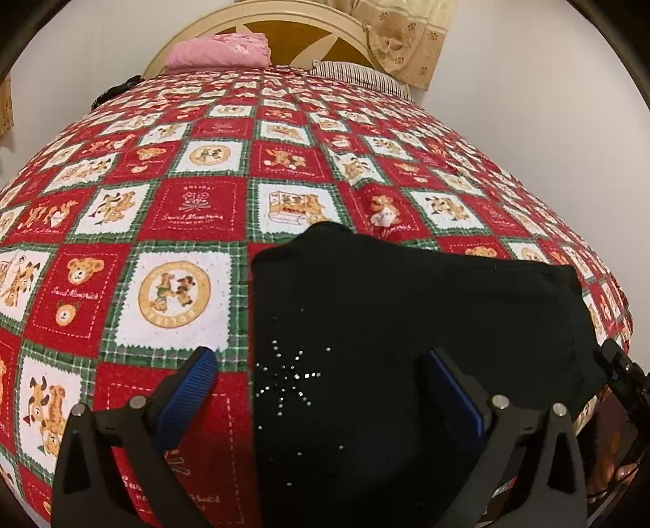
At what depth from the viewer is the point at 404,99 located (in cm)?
112.3

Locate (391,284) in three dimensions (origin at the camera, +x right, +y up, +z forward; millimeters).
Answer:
(40, -4, 129)

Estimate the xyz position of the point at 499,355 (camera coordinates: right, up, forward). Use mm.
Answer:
(104, -44, 109)

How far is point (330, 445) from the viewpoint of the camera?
85mm

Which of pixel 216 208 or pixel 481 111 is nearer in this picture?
pixel 216 208

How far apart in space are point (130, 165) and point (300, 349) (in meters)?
0.30

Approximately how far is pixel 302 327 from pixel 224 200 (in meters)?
0.15

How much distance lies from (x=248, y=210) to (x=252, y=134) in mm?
176

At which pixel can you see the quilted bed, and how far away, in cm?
[202, 211], 19.2 cm

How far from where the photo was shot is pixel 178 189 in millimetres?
206

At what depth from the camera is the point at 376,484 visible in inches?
2.94

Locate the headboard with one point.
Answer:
[284, 24]

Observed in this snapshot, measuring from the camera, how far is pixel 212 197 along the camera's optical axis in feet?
0.68

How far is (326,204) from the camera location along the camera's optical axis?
0.23 metres

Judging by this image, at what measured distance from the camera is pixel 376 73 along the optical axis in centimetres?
110.2

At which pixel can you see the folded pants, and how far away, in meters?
[406, 325], 0.118 meters

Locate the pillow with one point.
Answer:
(219, 50)

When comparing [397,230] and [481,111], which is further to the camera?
[481,111]

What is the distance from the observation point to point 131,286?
0.13 meters

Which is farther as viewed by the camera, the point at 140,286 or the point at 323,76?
the point at 323,76

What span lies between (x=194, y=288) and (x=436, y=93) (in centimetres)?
217.2
